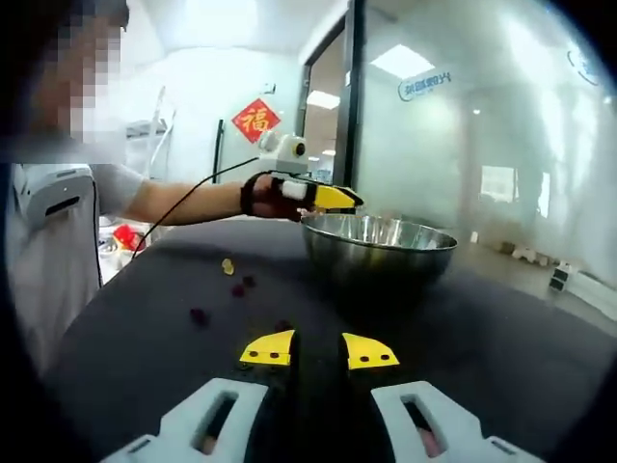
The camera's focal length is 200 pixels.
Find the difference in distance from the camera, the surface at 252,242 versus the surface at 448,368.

33.3 centimeters

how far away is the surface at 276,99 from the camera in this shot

158.7 centimeters

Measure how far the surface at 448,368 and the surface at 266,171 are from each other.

34.6 centimeters

